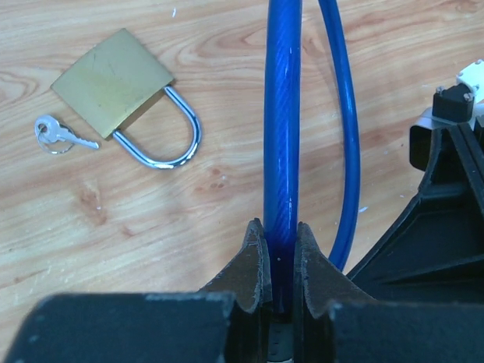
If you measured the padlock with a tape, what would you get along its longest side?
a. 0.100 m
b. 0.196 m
a
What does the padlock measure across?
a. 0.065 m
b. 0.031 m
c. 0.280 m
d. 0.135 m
a
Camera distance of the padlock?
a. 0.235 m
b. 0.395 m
a
